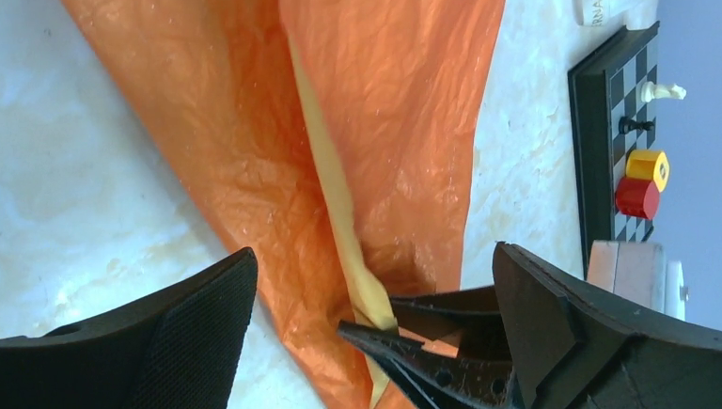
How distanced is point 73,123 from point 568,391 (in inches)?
7.89

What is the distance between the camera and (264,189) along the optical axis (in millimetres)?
213

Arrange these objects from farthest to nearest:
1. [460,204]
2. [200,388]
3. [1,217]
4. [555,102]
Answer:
[555,102] > [460,204] > [1,217] > [200,388]

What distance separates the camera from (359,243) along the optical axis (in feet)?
0.828

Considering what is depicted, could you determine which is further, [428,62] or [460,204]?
[460,204]

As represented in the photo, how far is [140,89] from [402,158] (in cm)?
14.3

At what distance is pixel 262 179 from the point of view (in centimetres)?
21.1

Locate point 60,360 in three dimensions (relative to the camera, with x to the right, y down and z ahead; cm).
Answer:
(-4.3, 2.3, 6.0)

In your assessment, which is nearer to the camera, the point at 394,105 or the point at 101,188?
the point at 101,188

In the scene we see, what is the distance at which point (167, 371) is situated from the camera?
8.9 centimetres

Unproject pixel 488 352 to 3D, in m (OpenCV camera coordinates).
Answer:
(0.069, 0.080, 0.217)

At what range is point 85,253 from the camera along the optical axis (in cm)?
18.2

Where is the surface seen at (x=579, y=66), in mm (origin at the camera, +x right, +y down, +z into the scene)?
(238, -151, 428)

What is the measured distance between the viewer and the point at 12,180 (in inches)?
6.40

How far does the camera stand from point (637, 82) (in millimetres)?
460

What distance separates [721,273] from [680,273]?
67.1 cm

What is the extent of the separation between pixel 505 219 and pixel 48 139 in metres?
0.357

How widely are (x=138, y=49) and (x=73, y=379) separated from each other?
5.72 inches

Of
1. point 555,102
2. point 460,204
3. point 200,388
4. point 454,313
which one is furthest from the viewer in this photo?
point 555,102

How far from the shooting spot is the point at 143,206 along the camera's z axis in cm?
19.3

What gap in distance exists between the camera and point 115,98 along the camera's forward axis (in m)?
0.178

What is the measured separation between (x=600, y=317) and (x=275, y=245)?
172 mm

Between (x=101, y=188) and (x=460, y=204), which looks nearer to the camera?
(x=101, y=188)
